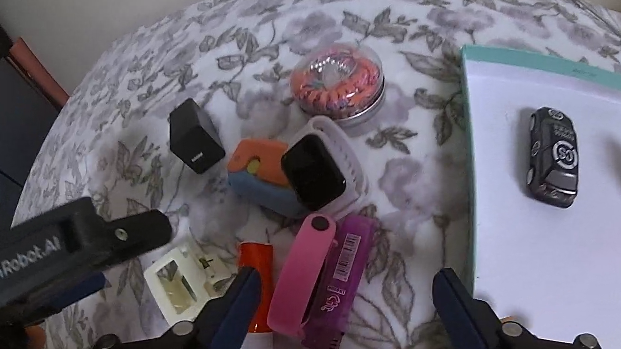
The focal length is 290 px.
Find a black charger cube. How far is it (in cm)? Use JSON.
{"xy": [194, 141], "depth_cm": 19.5}
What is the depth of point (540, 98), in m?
0.181
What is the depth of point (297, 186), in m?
0.156
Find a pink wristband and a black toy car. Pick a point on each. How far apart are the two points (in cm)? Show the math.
Pink wristband: at (301, 268), depth ≈ 12.1 cm
Black toy car: at (554, 152), depth ≈ 13.3 cm
Difference in the image plane ≈ 15.0 cm
Depth difference = 13.3 − 12.1 = 1.2 cm
Straight-line distance = √(difference in the image plane² + depth difference²) = √(15.0² + 1.2²) = 15.0 cm
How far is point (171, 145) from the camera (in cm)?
18.6
